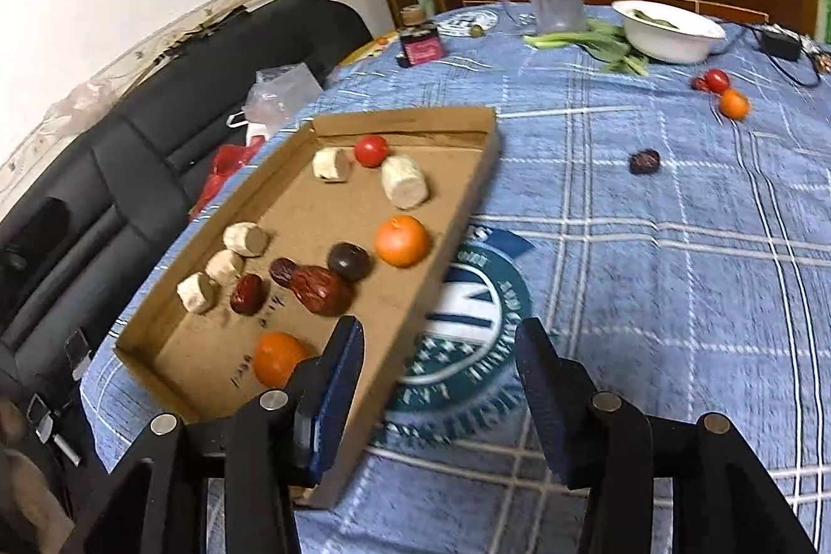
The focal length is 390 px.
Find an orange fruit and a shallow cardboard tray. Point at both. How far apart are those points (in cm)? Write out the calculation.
Orange fruit: pixel (402, 243), depth ≈ 23.9 cm
Shallow cardboard tray: pixel (191, 360), depth ≈ 22.7 cm
Offset across the image ≈ 17.8 cm
Depth offset = 23.9 - 22.7 = 1.2 cm
Distance = √(offset across the image² + depth offset²) = √(17.8² + 1.2²) = 17.8 cm
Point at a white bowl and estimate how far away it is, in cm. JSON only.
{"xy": [686, 43], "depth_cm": 34.5}
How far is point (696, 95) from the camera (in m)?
0.319
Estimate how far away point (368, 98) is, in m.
0.439
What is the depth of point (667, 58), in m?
0.377
